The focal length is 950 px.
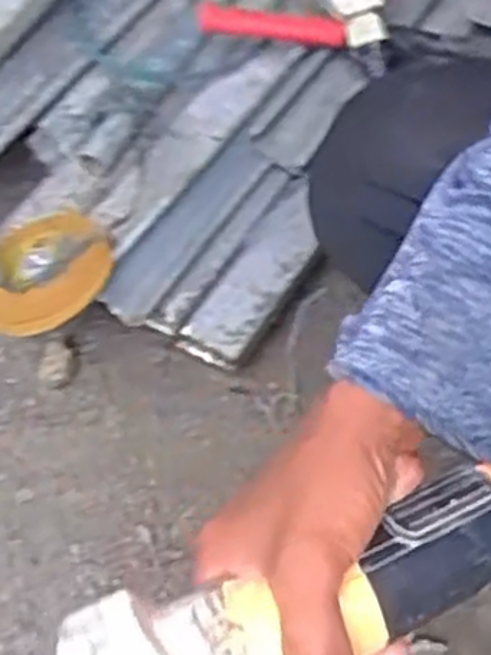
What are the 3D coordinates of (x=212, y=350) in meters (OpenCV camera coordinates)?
(-0.024, 0.017, 0.724)

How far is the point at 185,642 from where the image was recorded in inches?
15.31

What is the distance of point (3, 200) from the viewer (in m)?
0.878

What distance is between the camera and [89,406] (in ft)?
2.510

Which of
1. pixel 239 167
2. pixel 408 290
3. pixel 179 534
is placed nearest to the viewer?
pixel 408 290

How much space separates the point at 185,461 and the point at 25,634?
0.534 ft

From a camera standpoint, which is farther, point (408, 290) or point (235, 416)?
point (235, 416)

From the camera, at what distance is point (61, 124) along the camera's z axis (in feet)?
2.750

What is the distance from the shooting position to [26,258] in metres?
0.735

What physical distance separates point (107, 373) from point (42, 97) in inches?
10.05

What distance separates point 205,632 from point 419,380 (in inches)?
5.43

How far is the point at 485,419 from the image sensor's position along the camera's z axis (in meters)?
0.475

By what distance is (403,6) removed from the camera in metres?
0.860

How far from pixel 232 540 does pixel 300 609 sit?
0.179 ft

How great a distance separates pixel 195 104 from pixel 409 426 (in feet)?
1.580

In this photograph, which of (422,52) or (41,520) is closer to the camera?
(41,520)

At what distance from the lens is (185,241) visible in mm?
751

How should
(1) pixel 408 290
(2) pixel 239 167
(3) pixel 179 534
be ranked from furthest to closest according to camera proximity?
(2) pixel 239 167, (3) pixel 179 534, (1) pixel 408 290

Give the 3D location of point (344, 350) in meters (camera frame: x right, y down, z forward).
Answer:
(0.045, 0.010, 0.422)

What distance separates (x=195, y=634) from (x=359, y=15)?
55.8cm

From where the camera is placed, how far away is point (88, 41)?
0.848 meters

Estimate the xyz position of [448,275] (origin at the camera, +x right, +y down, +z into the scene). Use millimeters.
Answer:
(90, -23, 415)

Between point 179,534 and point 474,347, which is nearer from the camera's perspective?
point 474,347
